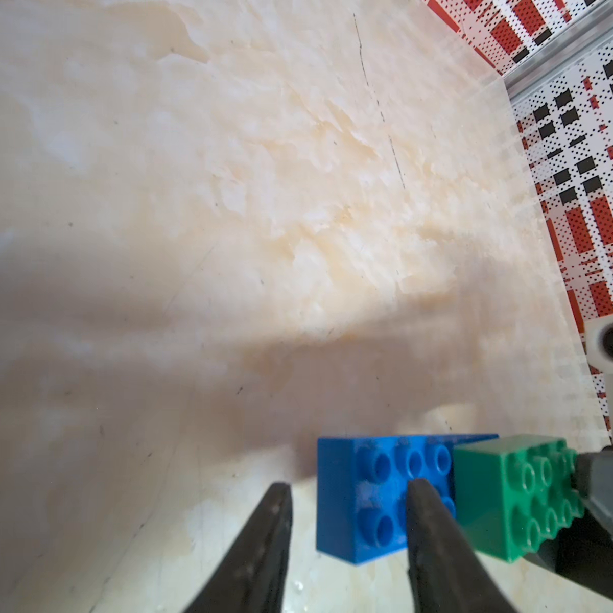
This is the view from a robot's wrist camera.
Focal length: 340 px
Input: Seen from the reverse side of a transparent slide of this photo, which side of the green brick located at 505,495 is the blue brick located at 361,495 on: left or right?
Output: right
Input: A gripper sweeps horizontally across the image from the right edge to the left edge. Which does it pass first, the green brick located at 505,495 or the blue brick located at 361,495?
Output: the green brick
